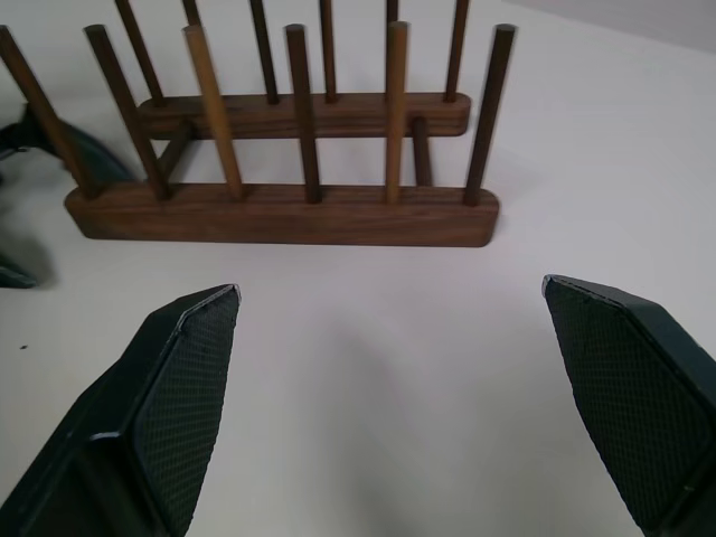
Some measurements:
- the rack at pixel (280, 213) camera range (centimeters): 21.1
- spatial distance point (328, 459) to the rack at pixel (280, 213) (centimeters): 11.3
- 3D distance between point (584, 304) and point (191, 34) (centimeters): 15.9
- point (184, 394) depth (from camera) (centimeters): 7.0
